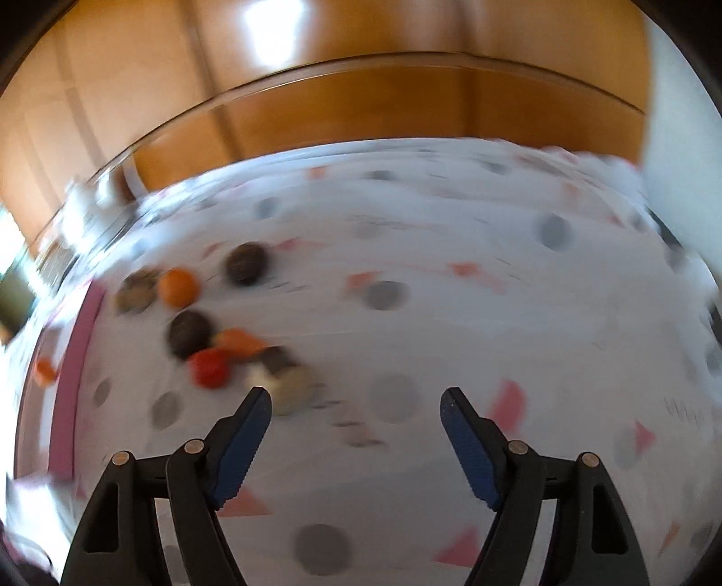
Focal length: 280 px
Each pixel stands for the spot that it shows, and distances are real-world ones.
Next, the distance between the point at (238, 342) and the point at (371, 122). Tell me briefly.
About 36.0 cm, straight-line.

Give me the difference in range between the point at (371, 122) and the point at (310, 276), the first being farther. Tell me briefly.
by 11.4 cm

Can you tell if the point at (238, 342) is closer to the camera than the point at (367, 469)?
No.

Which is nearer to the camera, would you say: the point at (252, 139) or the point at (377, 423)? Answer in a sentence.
The point at (377, 423) is closer to the camera.

